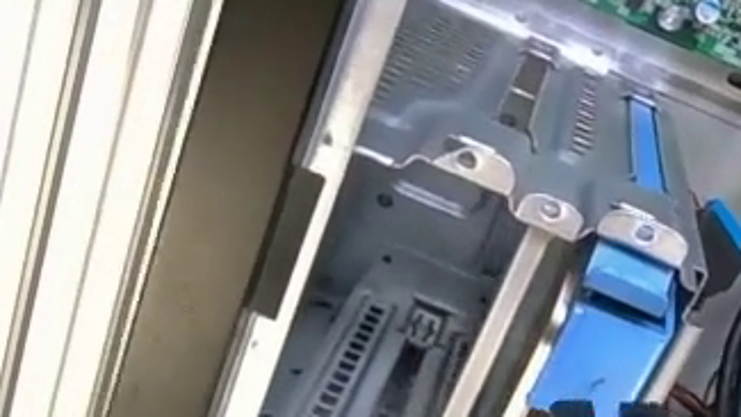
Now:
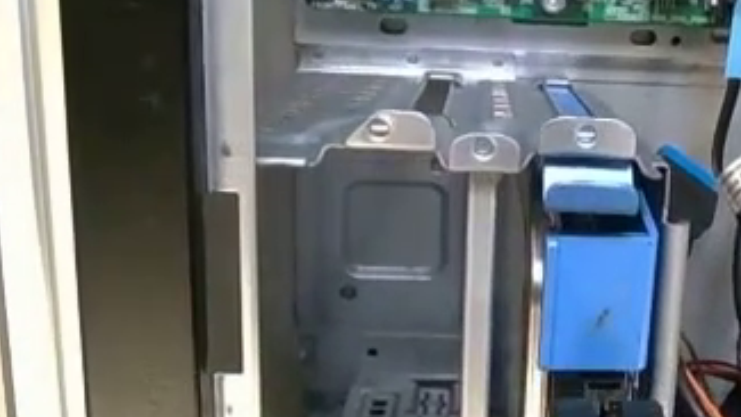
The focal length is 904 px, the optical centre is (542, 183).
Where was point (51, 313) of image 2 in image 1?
[117, 117]
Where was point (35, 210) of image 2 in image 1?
[133, 22]
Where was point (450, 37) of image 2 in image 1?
[562, 12]
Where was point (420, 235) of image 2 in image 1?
hidden
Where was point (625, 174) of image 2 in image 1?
[665, 278]
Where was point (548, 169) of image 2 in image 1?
[599, 247]
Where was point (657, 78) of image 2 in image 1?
[737, 121]
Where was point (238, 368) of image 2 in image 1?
[273, 315]
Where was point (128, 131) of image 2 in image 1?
[252, 98]
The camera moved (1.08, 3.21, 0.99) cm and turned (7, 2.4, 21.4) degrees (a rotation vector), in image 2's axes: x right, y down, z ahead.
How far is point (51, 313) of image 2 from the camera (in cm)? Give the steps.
Same point in image 1: (117, 117)
Lens distortion: small
With the camera's turn undone = (117, 117) rotated by (-7, -2.4, -21.4) degrees = (92, 397)
Disparity in y = 397 − 313 = 84 px
Pixels from centre = 397 − 183 = 214 px
Depth = (focal length × move down − pixels from centre × move ahead) / disparity = (904 × 3.21 − 214 × 0.99) / 84 = (2901.84 − 211.86) / 84 = 2689.98 / 84 = 32.0 cm
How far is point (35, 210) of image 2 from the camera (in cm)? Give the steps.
Same point in image 1: (133, 22)
Lens distortion: small
With the camera's turn undone = (133, 22) rotated by (-7, -2.4, -21.4) degrees = (78, 299)
Disparity in y = 299 − 210 = 89 px
Pixels from centre = 299 − 183 = 116 px
Depth = (focal length × move down − pixels from centre × move ahead) / disparity = (904 × 3.21 − 116 × 0.99) / 89 = (2901.84 − 114.84) / 89 = 2787 / 89 = 31.3 cm
